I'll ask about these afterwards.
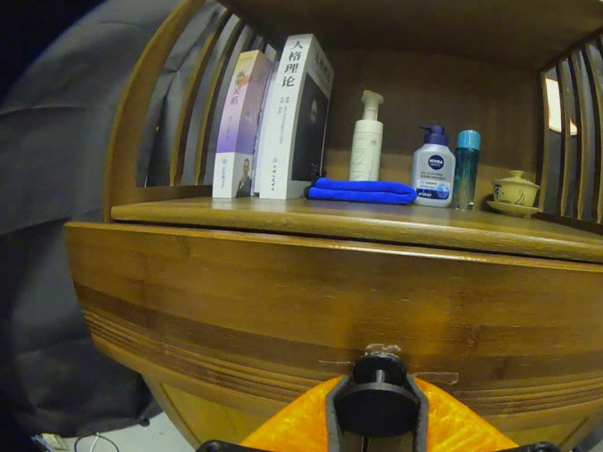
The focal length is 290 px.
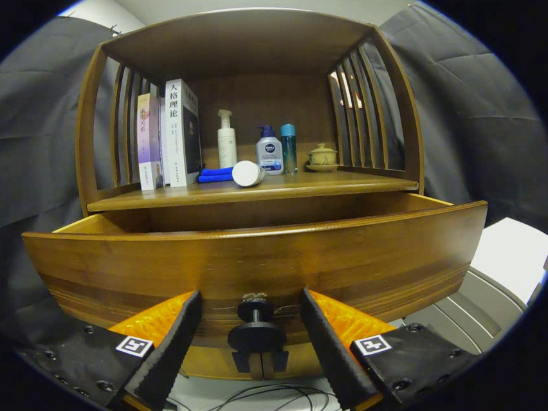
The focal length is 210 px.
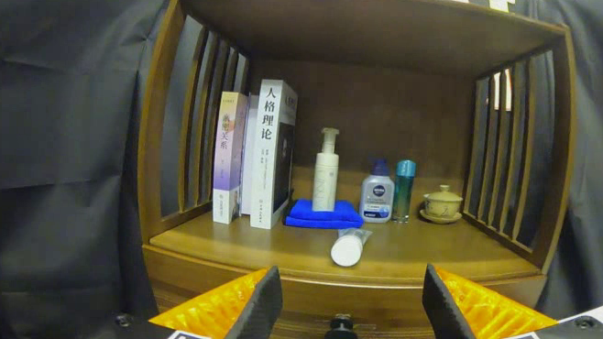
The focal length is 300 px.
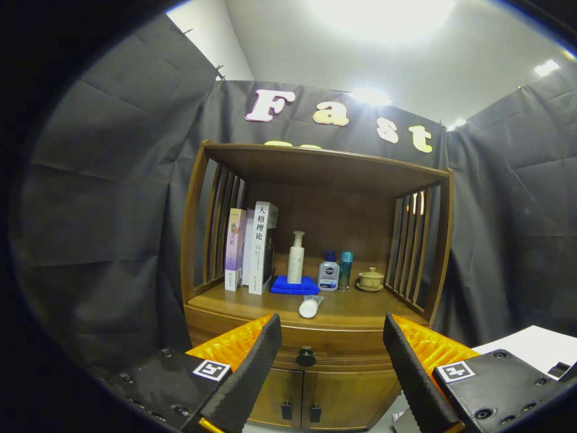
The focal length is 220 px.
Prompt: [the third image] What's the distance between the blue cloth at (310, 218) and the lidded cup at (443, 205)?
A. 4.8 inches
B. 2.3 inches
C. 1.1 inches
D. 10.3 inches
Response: D

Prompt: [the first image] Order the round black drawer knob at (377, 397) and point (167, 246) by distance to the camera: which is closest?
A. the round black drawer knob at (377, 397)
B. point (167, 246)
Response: A

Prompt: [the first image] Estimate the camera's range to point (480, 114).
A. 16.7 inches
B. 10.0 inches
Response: A

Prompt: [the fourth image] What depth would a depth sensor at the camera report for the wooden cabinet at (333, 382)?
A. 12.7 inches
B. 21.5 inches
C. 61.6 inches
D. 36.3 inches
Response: A

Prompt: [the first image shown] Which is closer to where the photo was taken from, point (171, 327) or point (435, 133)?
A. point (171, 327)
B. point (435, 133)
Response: A

